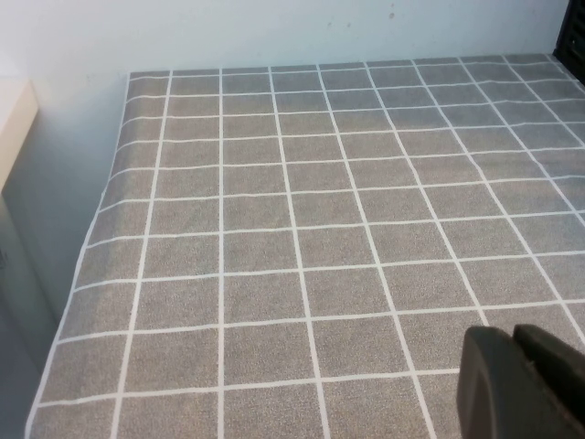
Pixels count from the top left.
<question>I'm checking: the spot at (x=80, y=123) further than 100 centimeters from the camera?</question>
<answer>No.</answer>
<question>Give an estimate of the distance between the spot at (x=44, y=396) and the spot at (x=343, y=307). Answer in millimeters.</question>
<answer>172 millimeters.</answer>
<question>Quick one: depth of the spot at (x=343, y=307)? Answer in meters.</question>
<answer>0.335 meters.</answer>
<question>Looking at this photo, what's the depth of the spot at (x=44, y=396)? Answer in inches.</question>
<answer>11.6 inches.</answer>
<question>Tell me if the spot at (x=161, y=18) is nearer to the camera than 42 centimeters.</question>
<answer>No.</answer>
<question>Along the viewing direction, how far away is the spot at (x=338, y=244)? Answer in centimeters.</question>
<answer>37.7 centimeters.</answer>
